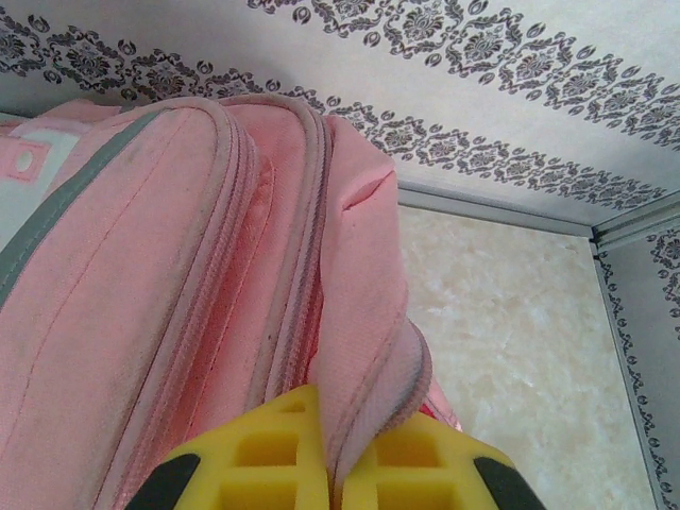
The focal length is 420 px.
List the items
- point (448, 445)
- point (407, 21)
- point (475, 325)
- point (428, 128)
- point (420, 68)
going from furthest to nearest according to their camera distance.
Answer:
point (475, 325) → point (428, 128) → point (420, 68) → point (407, 21) → point (448, 445)

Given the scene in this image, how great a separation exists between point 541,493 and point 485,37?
477mm

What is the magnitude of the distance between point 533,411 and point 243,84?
1.593ft

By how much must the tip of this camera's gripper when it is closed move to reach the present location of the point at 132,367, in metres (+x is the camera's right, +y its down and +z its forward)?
(-0.057, -0.004, 0.023)

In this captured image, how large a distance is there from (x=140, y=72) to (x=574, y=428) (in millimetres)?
618

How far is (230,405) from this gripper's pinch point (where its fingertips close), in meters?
0.035

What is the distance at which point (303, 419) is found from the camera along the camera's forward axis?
0.247ft

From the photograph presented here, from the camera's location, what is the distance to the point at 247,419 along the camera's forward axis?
0.075 m

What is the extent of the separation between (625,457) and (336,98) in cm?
57.4

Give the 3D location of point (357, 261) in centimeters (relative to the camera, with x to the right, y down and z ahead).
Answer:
(0.5, 0.1, 8.8)

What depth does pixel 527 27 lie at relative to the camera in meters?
0.329

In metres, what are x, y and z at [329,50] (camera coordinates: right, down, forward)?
(-0.002, -0.171, 0.342)

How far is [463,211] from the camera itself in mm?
567

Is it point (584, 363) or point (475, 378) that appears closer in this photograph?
point (475, 378)

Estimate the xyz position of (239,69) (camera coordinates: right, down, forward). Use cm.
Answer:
(-8.0, -16.2, 35.7)

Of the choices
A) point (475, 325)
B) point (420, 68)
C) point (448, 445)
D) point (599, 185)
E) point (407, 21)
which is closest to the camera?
point (448, 445)

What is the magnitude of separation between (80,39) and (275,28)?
15.3 centimetres

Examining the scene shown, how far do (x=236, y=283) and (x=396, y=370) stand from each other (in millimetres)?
77

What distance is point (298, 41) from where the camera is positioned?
1.094 feet

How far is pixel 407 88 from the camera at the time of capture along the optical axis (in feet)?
1.270

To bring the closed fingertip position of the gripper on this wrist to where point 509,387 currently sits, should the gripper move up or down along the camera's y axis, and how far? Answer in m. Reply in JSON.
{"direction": "down", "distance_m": 0.120}

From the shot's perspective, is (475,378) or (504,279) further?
(504,279)

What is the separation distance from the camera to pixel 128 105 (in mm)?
391

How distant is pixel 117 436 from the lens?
111mm

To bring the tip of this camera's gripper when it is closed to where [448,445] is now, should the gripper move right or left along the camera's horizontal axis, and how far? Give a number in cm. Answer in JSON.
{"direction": "right", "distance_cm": 1.8}

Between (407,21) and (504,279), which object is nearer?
(407,21)

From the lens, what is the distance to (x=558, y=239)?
2.046 ft
